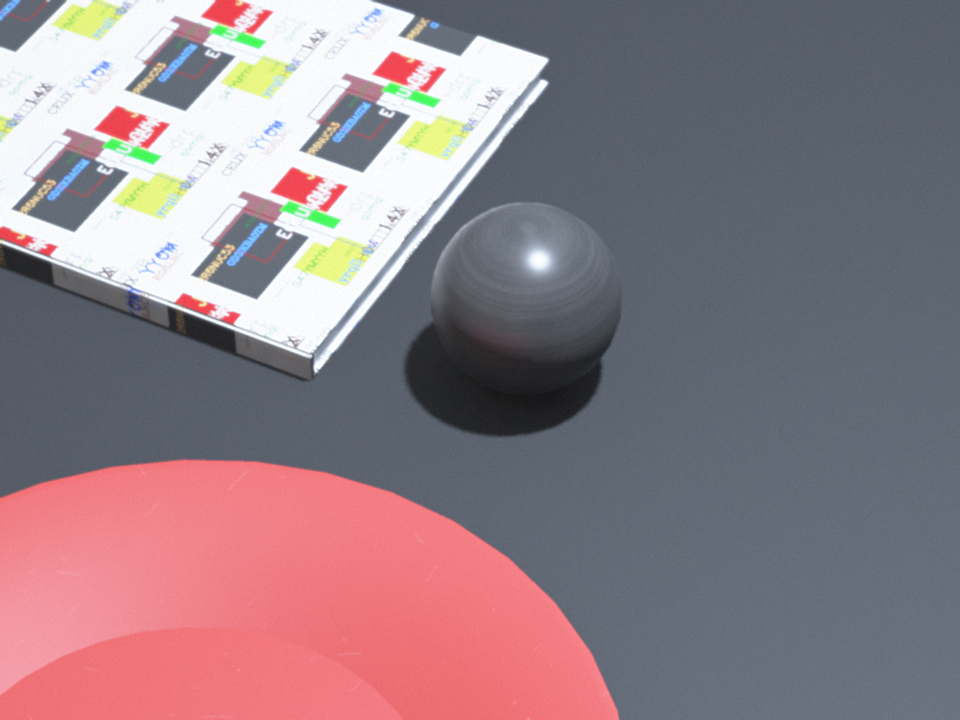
1. Report the point-to-point distance between the ball @ (x=526, y=298) and pixel (x=222, y=89).
17.4 centimetres
2. Please give distance of pixel (x=781, y=521) from pixel (x=884, y=234).
12.9 centimetres
3. Let me know whether the ball @ (x=526, y=298) is farther from the camera than 50 centimetres. (yes/no)
yes
4. Depth to pixel (x=222, y=89), please.
101.7 centimetres
5. Of the two, pixel (x=368, y=550) and pixel (x=192, y=5), which is closest to the camera?
pixel (x=368, y=550)
6. I'm checking: pixel (x=288, y=442) further than 50 centimetres from the camera? (yes/no)
yes
7. Can you tell how far pixel (x=781, y=521) is from the camera?
89.4 centimetres
